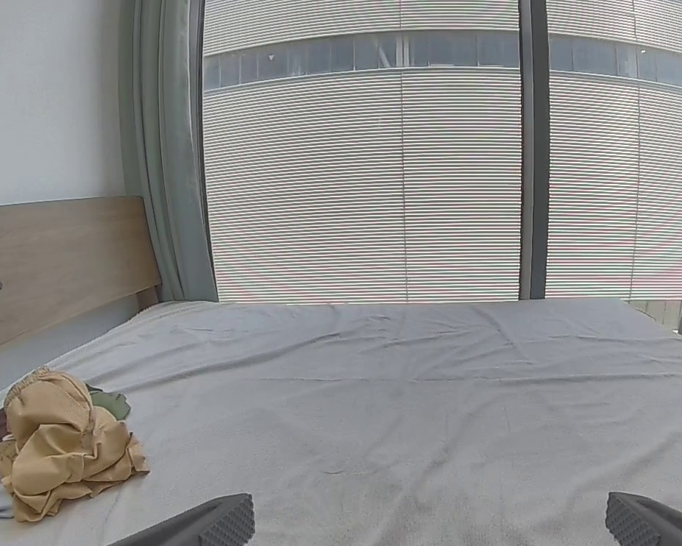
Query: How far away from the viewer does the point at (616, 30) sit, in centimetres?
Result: 115.1 centimetres.
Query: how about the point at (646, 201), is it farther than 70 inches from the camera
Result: No.
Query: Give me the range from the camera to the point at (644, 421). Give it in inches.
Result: 19.5 inches.
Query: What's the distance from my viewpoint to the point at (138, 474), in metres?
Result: 0.554 metres.
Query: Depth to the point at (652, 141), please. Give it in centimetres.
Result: 117.0 centimetres.
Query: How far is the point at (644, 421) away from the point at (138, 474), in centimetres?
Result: 87.0 centimetres.
